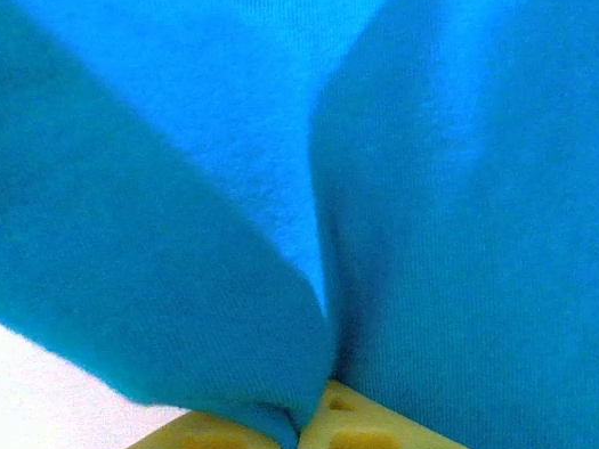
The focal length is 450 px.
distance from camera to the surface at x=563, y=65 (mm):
103
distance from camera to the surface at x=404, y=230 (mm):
97
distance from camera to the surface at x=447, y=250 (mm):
97
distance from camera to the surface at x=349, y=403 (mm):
80
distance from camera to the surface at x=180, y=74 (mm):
101
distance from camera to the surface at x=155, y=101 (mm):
100
